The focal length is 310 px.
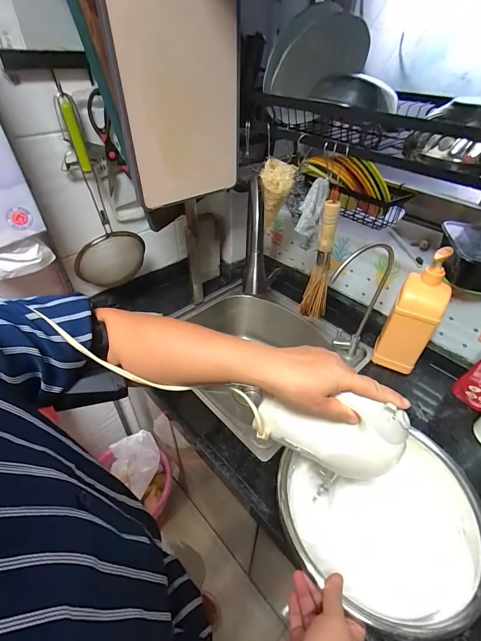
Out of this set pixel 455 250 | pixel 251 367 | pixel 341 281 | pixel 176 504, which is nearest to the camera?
pixel 251 367

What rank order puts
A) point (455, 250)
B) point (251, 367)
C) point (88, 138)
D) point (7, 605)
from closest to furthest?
point (7, 605) < point (251, 367) < point (455, 250) < point (88, 138)

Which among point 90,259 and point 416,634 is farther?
point 90,259

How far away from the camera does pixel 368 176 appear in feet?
2.03

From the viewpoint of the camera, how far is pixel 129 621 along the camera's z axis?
0.22m

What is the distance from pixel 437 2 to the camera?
61.6 centimetres

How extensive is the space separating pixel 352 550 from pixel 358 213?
2.076 feet

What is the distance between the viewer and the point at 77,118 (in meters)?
0.59

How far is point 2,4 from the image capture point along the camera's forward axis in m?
0.47

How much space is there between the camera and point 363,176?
609 mm

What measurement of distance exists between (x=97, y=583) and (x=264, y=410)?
22.7cm

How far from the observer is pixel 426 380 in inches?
29.03

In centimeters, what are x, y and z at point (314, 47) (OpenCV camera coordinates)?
(13.1, -48.1, 55.0)

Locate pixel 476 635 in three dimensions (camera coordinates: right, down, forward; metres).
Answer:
(0.298, 0.397, 0.394)

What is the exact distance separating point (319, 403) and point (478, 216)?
56.6 cm

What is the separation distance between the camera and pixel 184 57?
0.58 meters

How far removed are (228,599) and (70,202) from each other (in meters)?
1.27

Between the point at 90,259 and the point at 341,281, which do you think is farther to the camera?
the point at 341,281

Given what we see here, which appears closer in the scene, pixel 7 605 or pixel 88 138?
pixel 7 605

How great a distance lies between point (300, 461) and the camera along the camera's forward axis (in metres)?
0.52

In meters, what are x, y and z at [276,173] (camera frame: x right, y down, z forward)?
(0.073, -0.303, 0.642)

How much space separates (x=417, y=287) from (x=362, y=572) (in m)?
0.50

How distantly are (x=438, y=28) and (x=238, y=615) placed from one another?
1652 mm
